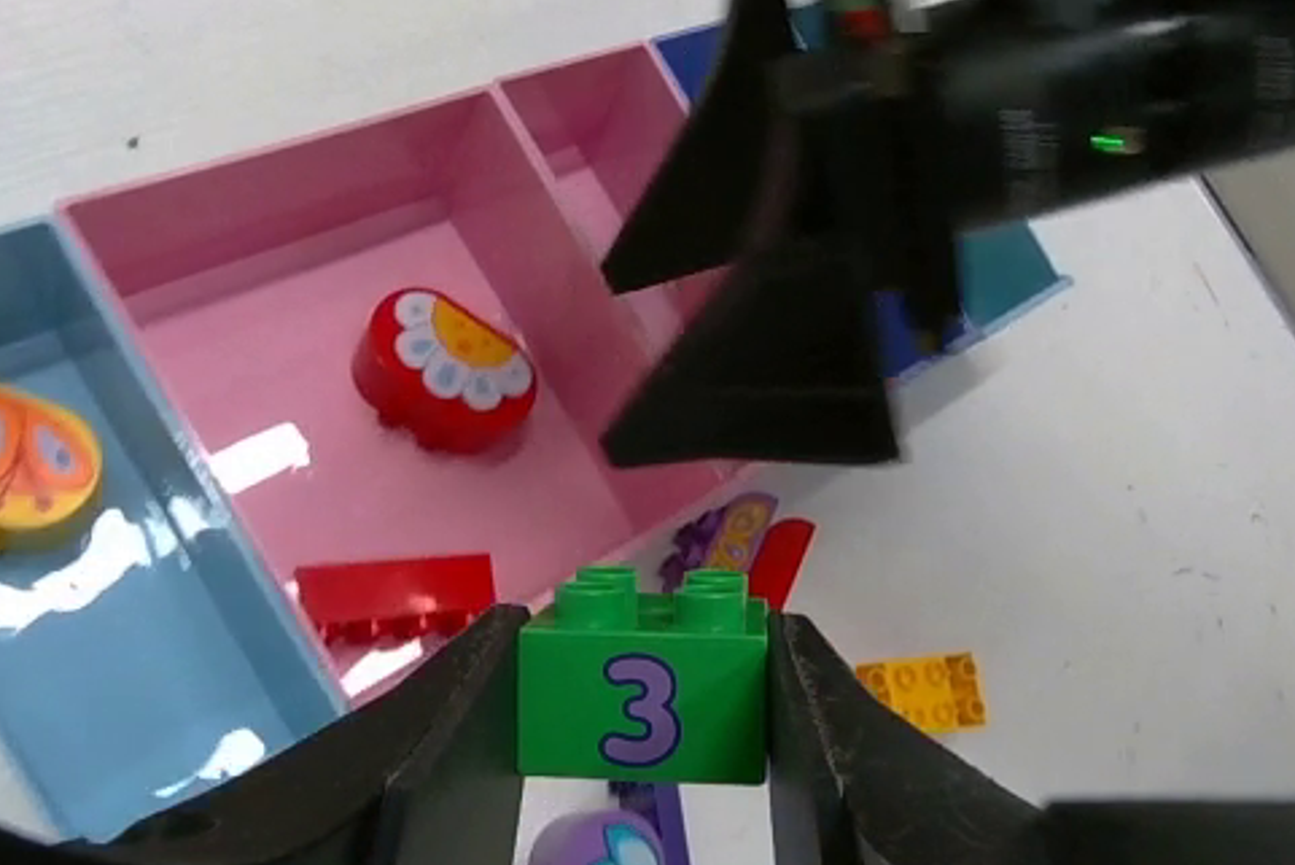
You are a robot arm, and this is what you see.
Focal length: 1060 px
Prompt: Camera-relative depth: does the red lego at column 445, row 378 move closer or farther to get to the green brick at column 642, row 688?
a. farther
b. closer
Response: b. closer

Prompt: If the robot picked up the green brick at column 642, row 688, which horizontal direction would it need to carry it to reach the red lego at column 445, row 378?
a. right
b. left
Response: b. left

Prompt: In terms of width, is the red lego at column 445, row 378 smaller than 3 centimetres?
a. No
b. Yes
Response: a. No

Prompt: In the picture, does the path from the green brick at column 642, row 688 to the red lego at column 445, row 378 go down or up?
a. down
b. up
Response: b. up

